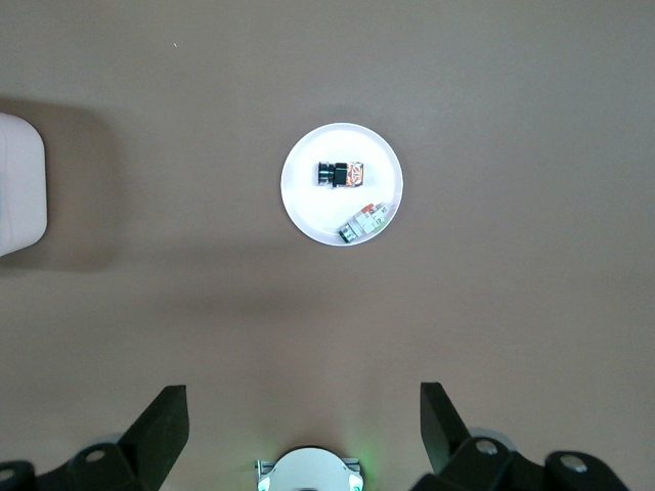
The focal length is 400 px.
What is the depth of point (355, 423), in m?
0.693
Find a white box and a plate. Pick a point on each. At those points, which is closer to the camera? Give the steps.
White box: pixel (24, 209), depth ≈ 54.9 cm
Plate: pixel (319, 210), depth ≈ 61.9 cm
Depths: 54.9 < 61.9
Closer to the camera: white box
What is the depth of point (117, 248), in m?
0.628
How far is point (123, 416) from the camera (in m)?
0.684
